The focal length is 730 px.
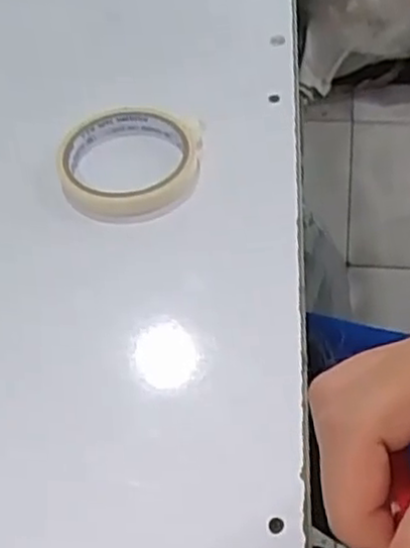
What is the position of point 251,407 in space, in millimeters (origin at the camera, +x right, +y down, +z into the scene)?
(39, 114, 611)

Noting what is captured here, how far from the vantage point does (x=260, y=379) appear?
629 mm

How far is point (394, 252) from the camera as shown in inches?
55.80

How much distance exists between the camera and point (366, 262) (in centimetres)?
141.4

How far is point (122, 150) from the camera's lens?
52.7cm

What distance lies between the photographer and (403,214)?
1.486m

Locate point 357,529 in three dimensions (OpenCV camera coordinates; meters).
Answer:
(0.041, 0.068, 0.189)

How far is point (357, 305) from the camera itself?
1.334 meters

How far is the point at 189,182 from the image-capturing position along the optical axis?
1.629 ft

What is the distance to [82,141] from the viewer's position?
1.718 feet

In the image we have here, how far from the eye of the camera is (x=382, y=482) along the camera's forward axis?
0.622ft
